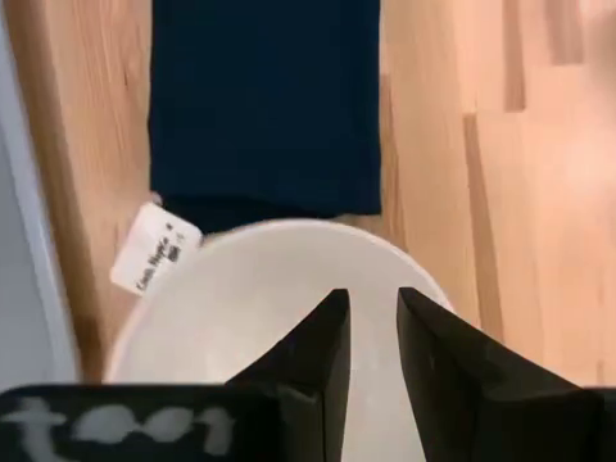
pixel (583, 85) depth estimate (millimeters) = 254
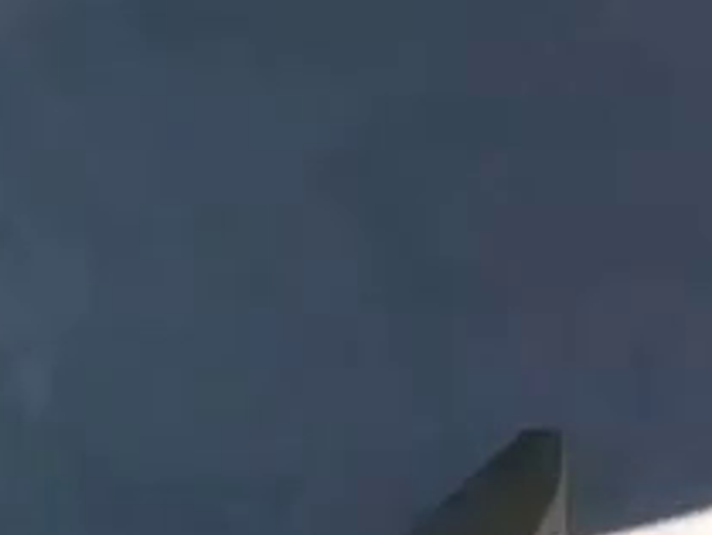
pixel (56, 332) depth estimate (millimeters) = 186
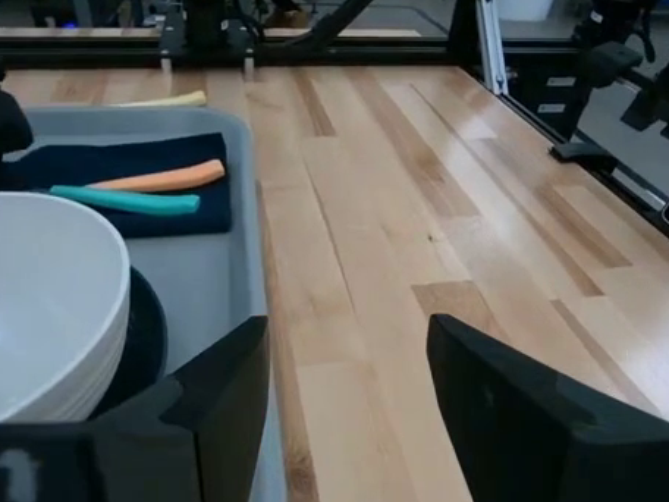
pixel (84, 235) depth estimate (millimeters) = 221
